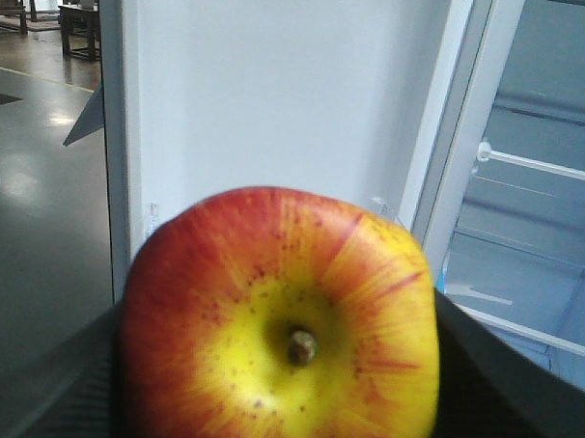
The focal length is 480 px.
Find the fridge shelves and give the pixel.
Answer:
[532,167]

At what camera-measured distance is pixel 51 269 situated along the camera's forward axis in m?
2.33

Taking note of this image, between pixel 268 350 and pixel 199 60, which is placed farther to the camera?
pixel 199 60

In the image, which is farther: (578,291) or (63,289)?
(63,289)

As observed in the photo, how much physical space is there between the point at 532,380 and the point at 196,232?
0.06 m

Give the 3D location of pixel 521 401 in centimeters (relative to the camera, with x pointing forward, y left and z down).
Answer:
(7.2, -3.4, 2.7)

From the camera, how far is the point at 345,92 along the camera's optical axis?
493 mm

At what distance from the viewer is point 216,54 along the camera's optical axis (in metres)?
0.45

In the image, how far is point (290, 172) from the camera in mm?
538

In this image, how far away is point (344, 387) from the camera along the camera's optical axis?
0.10 metres

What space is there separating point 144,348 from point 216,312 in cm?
1.6

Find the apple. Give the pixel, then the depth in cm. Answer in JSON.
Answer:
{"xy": [282, 320], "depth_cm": 9.0}

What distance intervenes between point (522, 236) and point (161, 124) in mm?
849

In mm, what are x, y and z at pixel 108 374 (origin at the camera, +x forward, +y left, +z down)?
(81, 30, 26)

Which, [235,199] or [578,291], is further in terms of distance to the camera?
[578,291]

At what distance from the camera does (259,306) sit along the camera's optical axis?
89 mm

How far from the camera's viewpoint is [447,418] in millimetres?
67

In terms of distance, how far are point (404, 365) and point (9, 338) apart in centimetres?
221.2

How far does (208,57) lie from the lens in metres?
0.45
